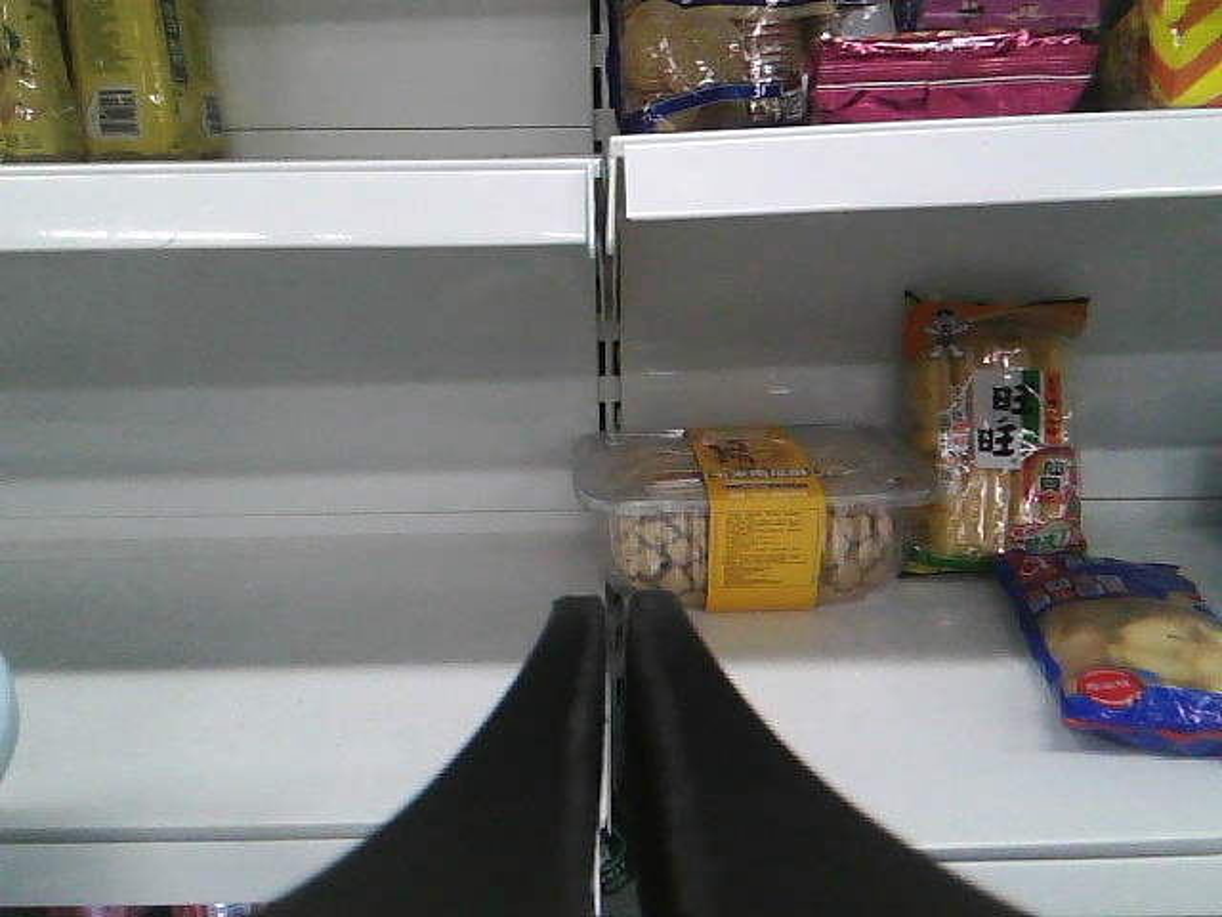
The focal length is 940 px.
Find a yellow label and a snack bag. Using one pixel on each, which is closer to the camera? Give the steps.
Yellow label: pixel (760, 478), depth ≈ 61.6 cm
Snack bag: pixel (986, 362), depth ≈ 68.1 cm
Compare the depths: 61.6 < 68.1
Answer: yellow label
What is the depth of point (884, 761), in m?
0.483
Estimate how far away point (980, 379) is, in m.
0.680
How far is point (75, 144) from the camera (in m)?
0.545
